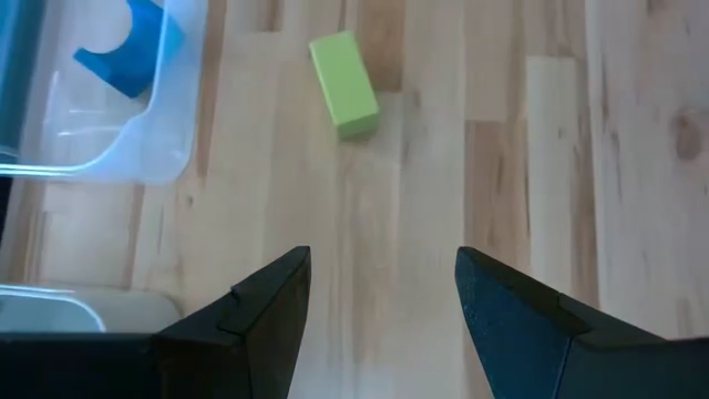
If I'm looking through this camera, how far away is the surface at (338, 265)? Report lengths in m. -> About 0.230 m from the camera.
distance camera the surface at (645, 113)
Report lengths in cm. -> About 24.0 cm.
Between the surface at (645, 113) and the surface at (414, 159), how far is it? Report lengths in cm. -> ~16.0 cm
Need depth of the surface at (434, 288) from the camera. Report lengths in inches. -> I'd estimate 8.9 in.
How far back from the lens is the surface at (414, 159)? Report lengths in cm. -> I'd say 23.9 cm.
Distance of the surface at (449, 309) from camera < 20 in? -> Yes.
